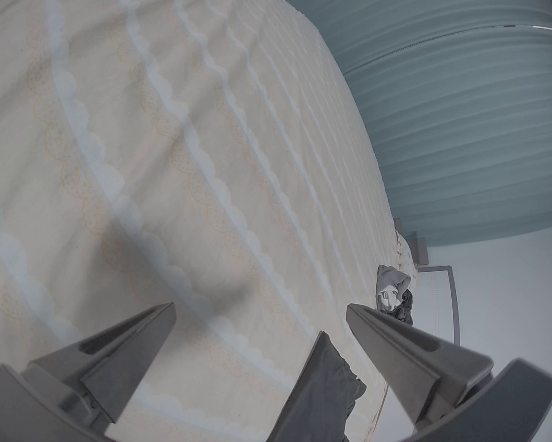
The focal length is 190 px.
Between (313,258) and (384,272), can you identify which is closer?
(313,258)

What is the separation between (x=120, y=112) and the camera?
0.309ft

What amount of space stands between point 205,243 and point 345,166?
17.13 inches

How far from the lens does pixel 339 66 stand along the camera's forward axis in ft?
3.621

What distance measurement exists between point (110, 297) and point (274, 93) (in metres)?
0.312

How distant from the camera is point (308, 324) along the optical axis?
24.2 centimetres

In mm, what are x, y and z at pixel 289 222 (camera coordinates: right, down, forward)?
(17, 2, 234)

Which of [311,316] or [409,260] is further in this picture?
[409,260]

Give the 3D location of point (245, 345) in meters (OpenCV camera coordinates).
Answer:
(-0.027, 0.118, 0.156)

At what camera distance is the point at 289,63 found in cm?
31.8

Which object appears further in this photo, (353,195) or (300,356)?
(353,195)

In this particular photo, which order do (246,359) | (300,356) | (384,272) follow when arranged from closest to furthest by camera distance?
(246,359) → (300,356) → (384,272)

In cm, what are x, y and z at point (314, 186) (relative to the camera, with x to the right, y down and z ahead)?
(6.3, -5.7, 30.2)

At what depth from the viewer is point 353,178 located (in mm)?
509

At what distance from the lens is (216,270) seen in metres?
0.145

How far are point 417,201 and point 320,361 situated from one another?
5.593ft

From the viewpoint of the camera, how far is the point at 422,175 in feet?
4.196

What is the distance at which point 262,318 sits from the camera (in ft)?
0.581

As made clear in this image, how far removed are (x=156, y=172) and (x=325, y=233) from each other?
265 millimetres

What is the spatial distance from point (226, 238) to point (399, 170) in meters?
1.656

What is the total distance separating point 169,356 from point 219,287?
6.6 centimetres

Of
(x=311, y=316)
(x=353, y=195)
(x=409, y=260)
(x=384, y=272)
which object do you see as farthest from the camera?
(x=409, y=260)

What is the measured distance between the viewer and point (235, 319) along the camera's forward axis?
0.152 metres
